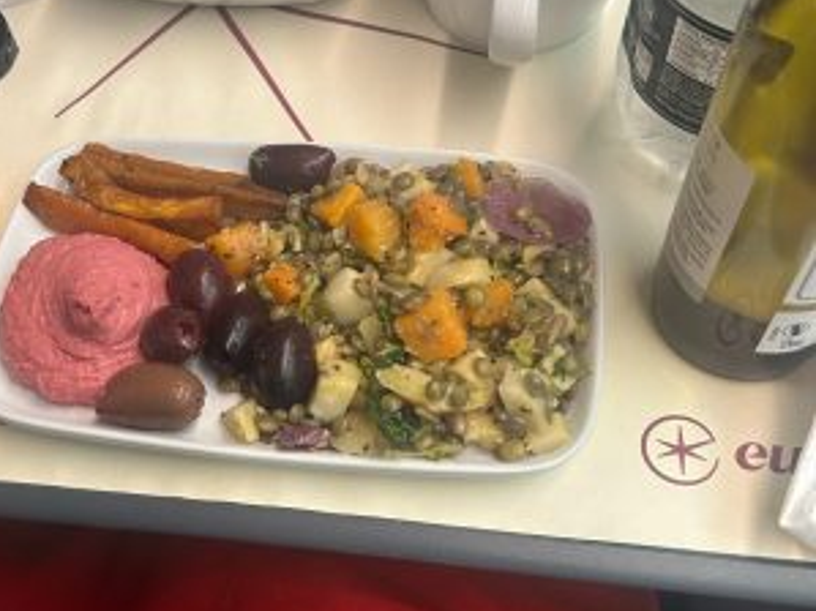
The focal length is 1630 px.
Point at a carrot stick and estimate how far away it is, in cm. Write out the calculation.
Location: (102, 222)
Endpoints: (23, 197), (195, 246)
Size in the image = sqrt((195 - 23)^2 + (246 - 197)^2) = 179 px
Real size ≈ 5.9 cm
Depth = focal length * real size / size in the image = 1630 * 5.9 / 179 = 53.7 cm
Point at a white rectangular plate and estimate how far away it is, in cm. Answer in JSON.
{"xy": [208, 426], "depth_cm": 50.3}
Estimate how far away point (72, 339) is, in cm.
50.5
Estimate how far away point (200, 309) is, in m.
0.51
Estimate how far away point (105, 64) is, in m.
0.59
